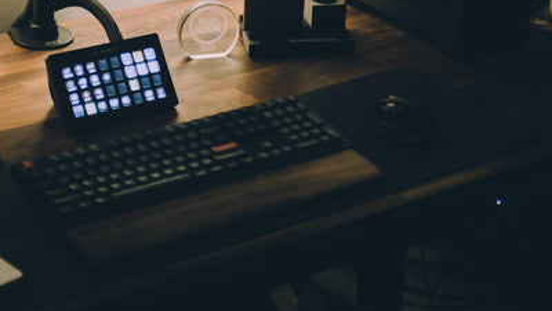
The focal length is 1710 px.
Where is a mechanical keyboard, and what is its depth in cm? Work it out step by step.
Location: (189, 177)
Endpoints: (37, 205), (371, 163)
Span in the image = sqrt((371 - 37)^2 + (205 - 163)^2) = 337 px
Real span ≈ 31.6 cm
Depth = focal length * real span / span in the image = 1710 * 31.6 / 337 = 160.3 cm
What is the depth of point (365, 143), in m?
1.693
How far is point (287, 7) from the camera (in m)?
1.924
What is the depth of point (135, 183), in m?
1.586
